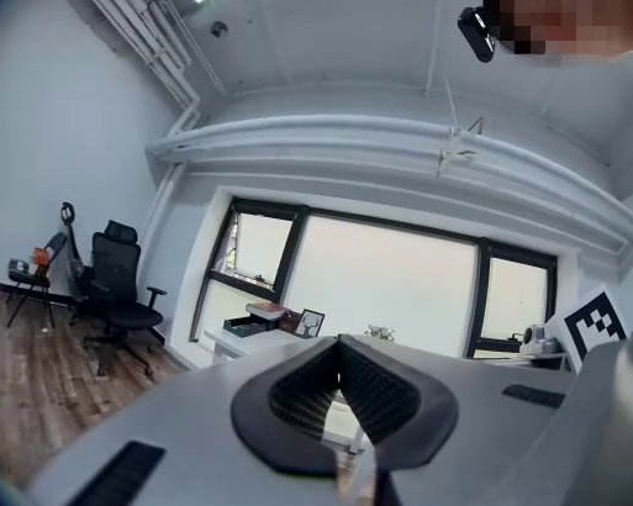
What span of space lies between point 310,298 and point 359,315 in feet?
1.474

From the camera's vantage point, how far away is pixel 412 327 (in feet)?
4.370

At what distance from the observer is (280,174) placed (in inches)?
63.36

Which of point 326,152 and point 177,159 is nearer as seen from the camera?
point 326,152

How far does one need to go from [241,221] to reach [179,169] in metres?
0.980

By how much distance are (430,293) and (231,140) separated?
211.0 centimetres

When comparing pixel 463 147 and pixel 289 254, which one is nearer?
pixel 463 147

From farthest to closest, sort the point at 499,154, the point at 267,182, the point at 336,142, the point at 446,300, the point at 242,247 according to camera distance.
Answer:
the point at 242,247, the point at 267,182, the point at 446,300, the point at 336,142, the point at 499,154

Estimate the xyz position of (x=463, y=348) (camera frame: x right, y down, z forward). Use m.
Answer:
(1.171, 0.798, 1.158)

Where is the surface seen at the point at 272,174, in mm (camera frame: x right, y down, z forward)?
(-420, -723, 1640)

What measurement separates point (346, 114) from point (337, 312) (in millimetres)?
1789

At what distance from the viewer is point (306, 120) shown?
0.993 metres

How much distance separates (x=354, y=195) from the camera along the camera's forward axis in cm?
136.7

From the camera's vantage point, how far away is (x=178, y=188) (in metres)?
2.005

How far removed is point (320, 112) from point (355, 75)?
0.687m

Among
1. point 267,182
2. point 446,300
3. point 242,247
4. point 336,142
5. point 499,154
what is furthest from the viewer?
point 242,247

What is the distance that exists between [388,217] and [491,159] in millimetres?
895

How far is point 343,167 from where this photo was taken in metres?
1.409

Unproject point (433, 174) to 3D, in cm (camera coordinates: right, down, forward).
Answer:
(79.5, -53.9, 106.9)

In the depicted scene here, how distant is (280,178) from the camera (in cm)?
160.2

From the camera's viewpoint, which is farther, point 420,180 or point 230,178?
point 230,178

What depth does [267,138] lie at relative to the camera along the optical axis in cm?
129.1

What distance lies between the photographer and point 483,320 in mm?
1125
